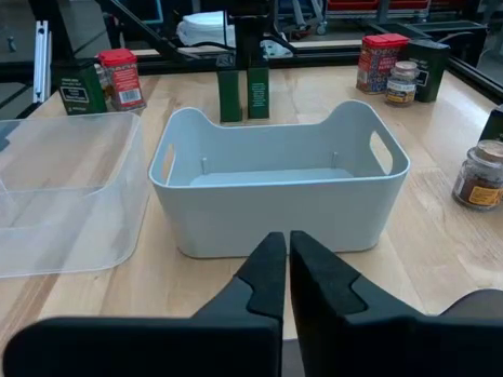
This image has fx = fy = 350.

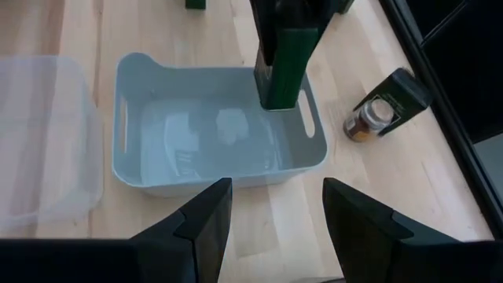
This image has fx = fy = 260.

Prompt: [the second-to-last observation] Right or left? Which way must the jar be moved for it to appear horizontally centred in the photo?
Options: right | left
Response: left

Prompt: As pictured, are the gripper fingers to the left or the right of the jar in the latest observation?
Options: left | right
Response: left

